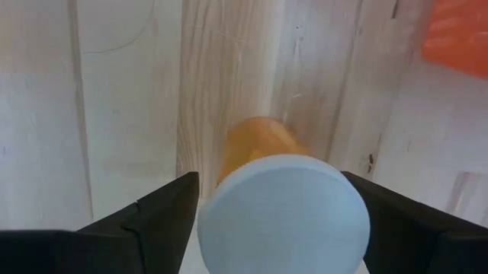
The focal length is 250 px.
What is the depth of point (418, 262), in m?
0.062
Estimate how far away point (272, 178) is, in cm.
5.8
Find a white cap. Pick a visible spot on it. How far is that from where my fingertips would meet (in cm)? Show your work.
Where the fingertips would meet: pixel (269, 180), depth ≈ 10.9 cm
White cap: pixel (284, 219), depth ≈ 6.0 cm
Forward = object depth − fingertip depth = 6.0 − 10.9 = -4.9 cm
Right of the fingertips ≈ -0.1 cm
Down from the fingertips ≈ 0.1 cm
Distance = √(forward² + right² + down²) = √((-4.9)² + (-0.1)² + 0.1²) = 4.9 cm
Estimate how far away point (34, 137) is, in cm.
11.8
